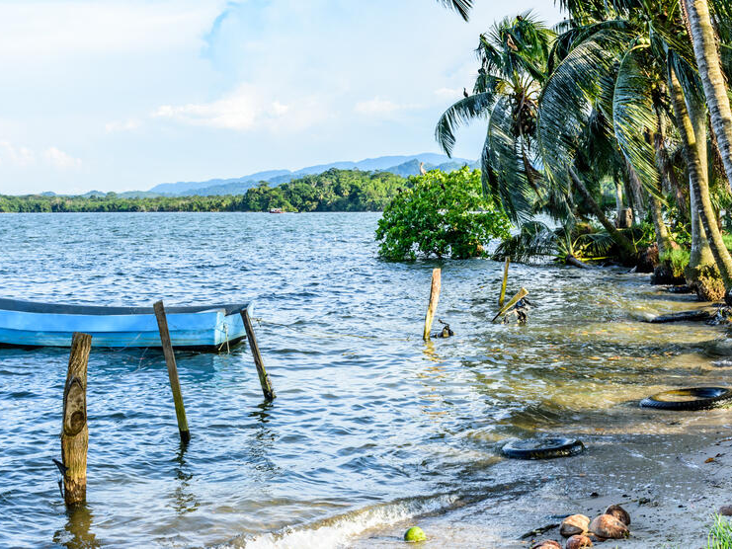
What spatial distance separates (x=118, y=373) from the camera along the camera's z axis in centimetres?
1638

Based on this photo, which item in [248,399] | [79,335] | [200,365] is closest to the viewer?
[79,335]

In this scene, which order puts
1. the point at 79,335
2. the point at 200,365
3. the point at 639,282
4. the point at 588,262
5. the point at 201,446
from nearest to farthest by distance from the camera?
1. the point at 79,335
2. the point at 201,446
3. the point at 200,365
4. the point at 639,282
5. the point at 588,262

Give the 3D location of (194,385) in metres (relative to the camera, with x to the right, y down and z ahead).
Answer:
(-3.65, 2.36, 15.19)

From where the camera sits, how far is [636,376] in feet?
46.1

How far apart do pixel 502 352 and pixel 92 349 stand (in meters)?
10.4

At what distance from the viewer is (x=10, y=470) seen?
10.3 m

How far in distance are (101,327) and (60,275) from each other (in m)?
22.0

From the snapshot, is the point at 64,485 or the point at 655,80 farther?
the point at 655,80

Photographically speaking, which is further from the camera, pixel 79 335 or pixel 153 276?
pixel 153 276

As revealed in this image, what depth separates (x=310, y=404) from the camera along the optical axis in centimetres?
1355

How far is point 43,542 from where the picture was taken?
812 centimetres

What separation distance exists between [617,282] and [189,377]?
18307 millimetres

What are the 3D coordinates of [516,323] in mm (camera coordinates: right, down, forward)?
(4234, 1387, 20936)

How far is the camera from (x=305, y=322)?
23077 millimetres

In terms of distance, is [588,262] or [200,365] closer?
[200,365]

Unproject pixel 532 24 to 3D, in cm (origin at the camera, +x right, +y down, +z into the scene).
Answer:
(674, -1016, 3003)

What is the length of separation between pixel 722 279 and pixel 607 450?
13.4 m

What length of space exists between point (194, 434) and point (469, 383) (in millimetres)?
5562

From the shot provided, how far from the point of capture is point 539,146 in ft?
65.9

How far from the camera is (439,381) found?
1480cm

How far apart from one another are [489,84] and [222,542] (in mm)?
27449

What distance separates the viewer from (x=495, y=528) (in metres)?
7.64
